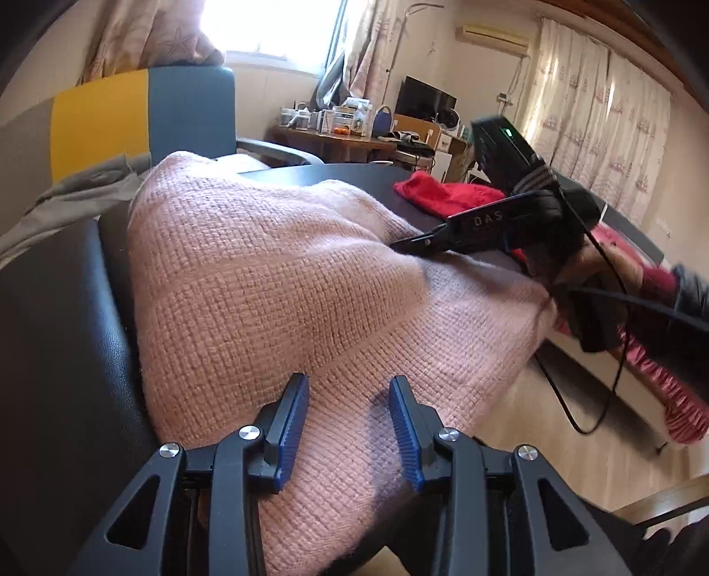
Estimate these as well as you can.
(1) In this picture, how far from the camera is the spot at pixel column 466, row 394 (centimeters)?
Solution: 12.6
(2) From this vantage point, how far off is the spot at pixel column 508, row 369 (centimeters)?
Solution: 14.1
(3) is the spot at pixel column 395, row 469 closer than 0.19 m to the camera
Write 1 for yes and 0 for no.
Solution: 1
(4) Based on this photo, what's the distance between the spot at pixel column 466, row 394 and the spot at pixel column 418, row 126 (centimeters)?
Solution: 232.2
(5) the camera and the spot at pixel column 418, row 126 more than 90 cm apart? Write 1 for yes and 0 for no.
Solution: 1
